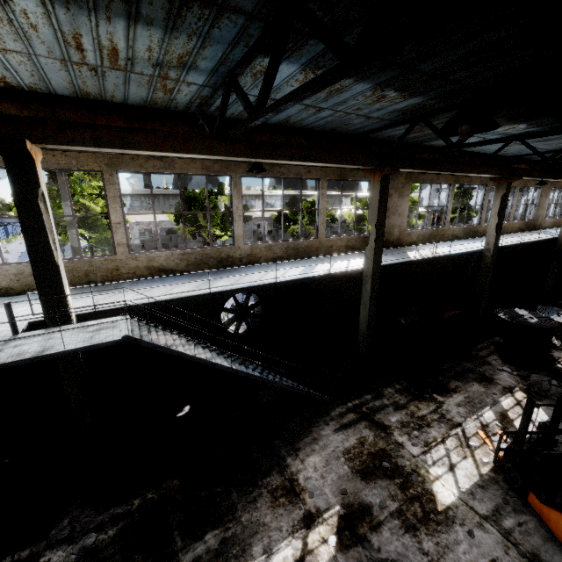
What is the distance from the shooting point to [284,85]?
23.9 ft

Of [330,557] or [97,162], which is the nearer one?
[330,557]

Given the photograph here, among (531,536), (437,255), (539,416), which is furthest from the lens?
(437,255)

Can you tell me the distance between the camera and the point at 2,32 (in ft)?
16.1

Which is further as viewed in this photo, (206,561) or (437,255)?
(437,255)

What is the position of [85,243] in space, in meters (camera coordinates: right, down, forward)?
(-32.85, -6.28, 47.25)

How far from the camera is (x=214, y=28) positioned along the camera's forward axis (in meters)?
4.89

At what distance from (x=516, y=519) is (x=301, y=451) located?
4.92 m

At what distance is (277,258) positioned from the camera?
12.2m

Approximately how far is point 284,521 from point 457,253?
13998 millimetres

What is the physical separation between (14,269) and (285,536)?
986 cm

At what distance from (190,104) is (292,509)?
11.2 m

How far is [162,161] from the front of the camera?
920 centimetres

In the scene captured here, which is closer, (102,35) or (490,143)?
(102,35)

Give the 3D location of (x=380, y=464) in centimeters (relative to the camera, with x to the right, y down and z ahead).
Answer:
(265, 486, 746)

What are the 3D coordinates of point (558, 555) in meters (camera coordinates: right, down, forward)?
(5.47, 5.42, 5.55)

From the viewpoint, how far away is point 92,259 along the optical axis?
8930 millimetres

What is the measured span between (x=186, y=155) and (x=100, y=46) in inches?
94.1

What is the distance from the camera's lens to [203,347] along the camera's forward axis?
766cm

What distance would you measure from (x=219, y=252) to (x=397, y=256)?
8.45 m

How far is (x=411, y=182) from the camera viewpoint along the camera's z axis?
15.2m

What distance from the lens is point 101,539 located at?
229 inches

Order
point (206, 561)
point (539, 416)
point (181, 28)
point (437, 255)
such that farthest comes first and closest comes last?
point (437, 255), point (539, 416), point (206, 561), point (181, 28)
